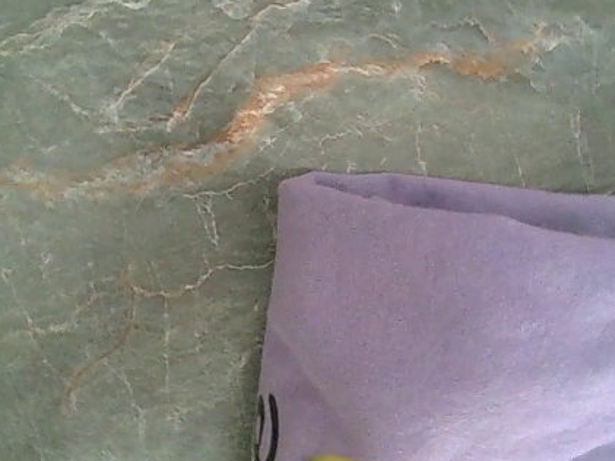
Estimate the real-world distance between the spot at pixel (29, 48) and the spot at pixel (31, 245).
A) 0.045 m B) 0.210 m C) 0.097 m D) 0.021 m
A) 0.045 m

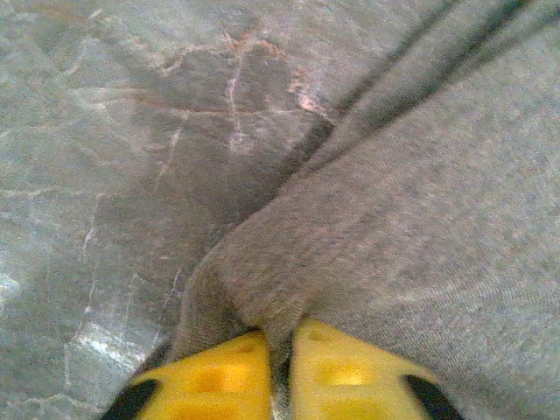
Estimate the real-world distance between the spot at pixel (483, 215) and the spot at pixel (379, 241).
A) 0.030 m B) 0.018 m
A) 0.030 m

